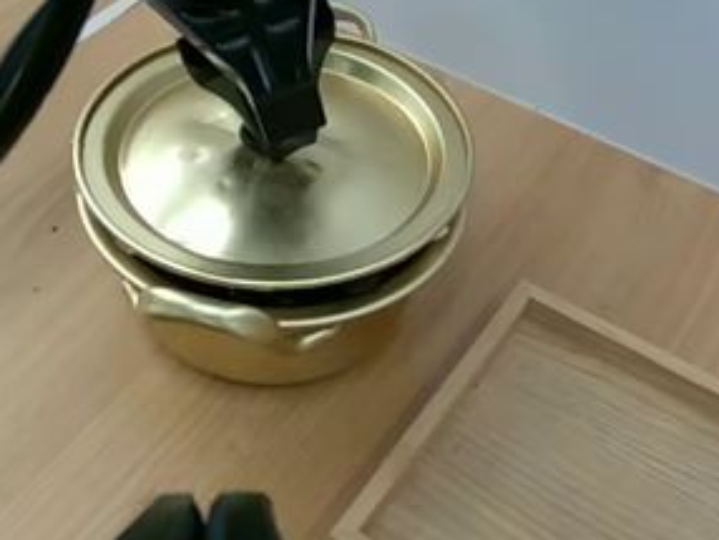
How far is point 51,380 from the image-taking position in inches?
16.57

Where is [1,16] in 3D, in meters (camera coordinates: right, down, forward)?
(-0.225, -0.159, 0.602)

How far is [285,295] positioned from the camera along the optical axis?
367 millimetres

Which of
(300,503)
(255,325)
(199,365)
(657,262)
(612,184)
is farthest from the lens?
(612,184)

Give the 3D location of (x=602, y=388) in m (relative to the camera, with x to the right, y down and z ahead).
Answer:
(0.106, 0.052, 0.433)

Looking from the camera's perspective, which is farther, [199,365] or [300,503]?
[199,365]

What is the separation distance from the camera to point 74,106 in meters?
0.548

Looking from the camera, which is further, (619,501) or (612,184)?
(612,184)

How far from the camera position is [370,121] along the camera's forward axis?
0.434 m

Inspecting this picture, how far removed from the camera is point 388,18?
59.9 centimetres

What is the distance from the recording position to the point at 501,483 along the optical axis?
39.6 centimetres

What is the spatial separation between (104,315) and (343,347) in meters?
0.118

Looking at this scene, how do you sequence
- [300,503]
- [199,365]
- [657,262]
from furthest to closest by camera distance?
[657,262]
[199,365]
[300,503]

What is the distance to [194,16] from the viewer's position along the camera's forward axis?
324mm

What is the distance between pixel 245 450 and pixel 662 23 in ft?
0.990

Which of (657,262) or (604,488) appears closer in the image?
(604,488)

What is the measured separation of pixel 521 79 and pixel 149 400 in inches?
11.54

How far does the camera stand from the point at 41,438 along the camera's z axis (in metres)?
0.401

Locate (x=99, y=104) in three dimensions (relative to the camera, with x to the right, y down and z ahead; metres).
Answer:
(-0.112, -0.072, 0.417)

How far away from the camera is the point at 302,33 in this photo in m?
0.330

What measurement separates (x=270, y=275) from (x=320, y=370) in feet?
0.245

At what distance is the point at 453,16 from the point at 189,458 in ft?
1.016

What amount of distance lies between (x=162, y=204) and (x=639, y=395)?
0.729 feet
